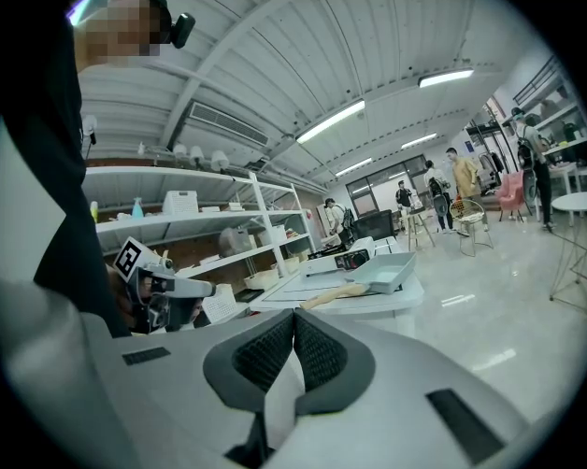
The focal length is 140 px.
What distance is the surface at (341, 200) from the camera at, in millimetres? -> 4868 millimetres.
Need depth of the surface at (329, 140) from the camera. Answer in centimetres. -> 288.4 centimetres.
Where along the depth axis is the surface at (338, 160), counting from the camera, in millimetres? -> 3815 millimetres.
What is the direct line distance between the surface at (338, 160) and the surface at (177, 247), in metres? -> 4.317 metres.
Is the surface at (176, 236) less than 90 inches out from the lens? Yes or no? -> Yes.
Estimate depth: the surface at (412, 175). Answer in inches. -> 155.9 inches.
